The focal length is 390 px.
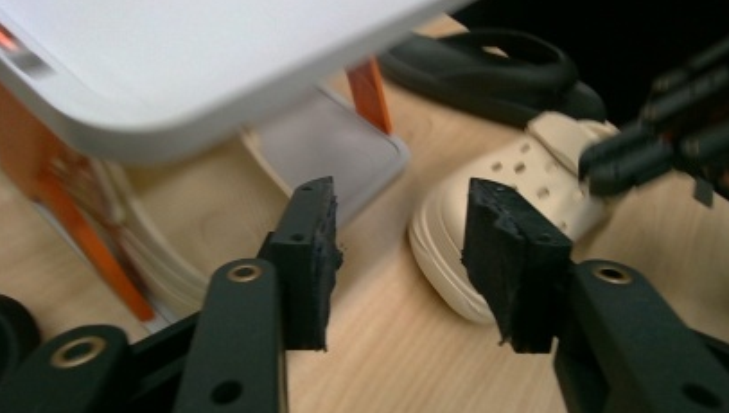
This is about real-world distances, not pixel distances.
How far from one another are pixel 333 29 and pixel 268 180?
11.3cm

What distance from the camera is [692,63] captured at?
224mm

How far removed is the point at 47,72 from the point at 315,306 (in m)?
0.083

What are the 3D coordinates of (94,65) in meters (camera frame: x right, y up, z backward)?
(-0.068, 0.035, -0.096)

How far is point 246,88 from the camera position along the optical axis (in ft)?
0.342

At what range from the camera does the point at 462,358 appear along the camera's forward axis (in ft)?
0.852

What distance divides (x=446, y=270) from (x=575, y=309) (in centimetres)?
18.5

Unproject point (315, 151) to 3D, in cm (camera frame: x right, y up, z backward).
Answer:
(-4.1, 4.5, -32.1)

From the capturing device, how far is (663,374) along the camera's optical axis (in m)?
0.050

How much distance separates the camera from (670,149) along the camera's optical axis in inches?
7.84

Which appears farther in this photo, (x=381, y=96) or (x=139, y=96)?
(x=381, y=96)

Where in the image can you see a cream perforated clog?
[487,166]

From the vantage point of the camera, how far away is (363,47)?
0.142 metres

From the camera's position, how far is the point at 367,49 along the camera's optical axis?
145 mm

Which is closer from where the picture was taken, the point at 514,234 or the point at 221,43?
the point at 514,234

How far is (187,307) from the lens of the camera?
0.192m

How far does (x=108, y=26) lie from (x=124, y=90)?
2.8 centimetres

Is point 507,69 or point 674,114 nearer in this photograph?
point 674,114
